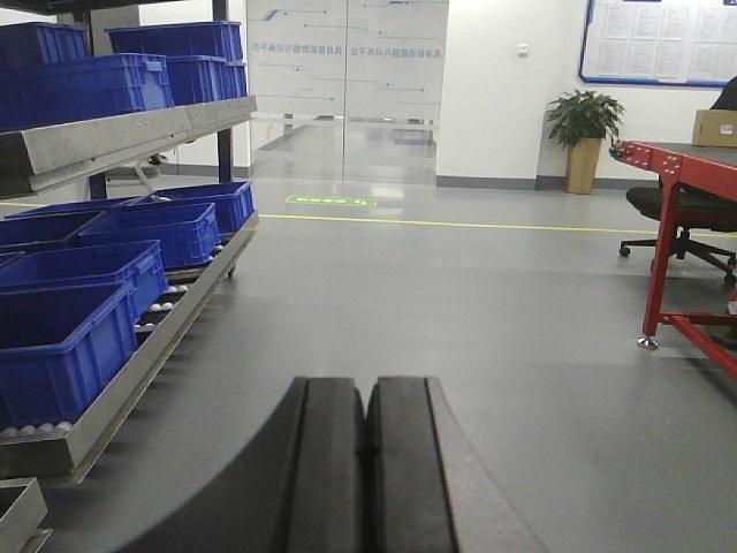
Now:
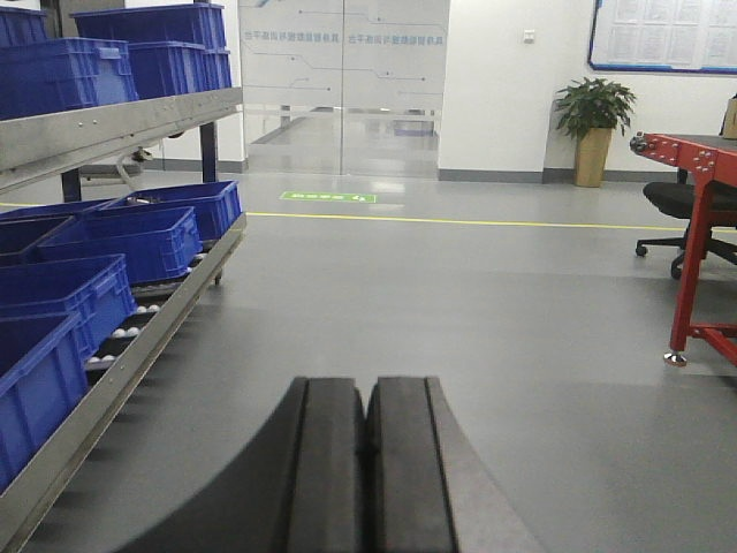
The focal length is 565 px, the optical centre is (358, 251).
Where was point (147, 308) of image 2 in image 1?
[178, 288]
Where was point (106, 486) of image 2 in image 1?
[144, 439]
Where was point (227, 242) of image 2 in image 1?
[242, 236]
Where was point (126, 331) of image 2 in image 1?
[161, 305]
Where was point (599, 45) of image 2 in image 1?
[589, 59]
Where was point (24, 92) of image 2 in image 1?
[85, 98]
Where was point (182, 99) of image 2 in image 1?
[209, 106]
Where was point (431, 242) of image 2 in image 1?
[428, 242]
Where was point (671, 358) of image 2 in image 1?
[644, 343]
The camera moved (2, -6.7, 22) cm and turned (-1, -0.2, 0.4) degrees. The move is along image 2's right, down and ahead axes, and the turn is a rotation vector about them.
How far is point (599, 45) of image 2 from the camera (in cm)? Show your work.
Match in image 1: (589, 59)
Lens distortion: small
Without the rotation = (589, 59) rotated by (1, 0.2, -0.4) degrees = (591, 46)
Shift in x = 591 − 599 = -8 px, too small to triangulate
Depth ≈ 499.3 cm
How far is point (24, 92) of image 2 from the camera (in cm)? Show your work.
Match in image 1: (85, 98)
Lens distortion: small
Without the rotation = (85, 98) rotated by (1, 0.2, -0.4) degrees = (85, 90)
Shift in x = 85 − 24 = 61 px
Pixels from centre = 85 − 358 = -273 px
Depth = (focal length × move right − pixels from centre × move ahead) / shift = (565 × 2 − (-273) × 22) / 61 = (1130 − (-6006)) / 61 = 7136 / 61 = 117.0 cm
